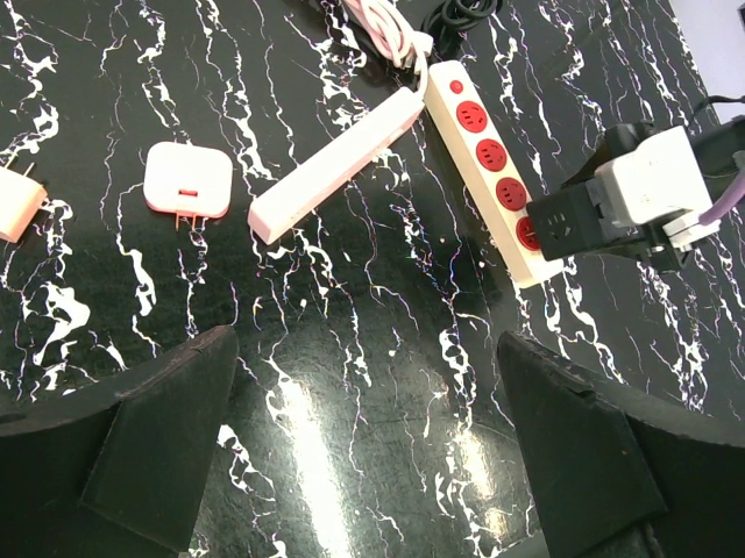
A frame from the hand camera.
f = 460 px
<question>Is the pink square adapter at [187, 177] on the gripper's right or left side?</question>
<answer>Easy: left.</answer>
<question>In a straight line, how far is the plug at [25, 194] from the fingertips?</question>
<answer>My estimate: 11.9 inches.</answer>
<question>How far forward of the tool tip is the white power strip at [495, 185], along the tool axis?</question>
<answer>About 11.4 inches, forward only.</answer>
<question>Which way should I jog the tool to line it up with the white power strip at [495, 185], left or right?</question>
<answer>That's right.</answer>
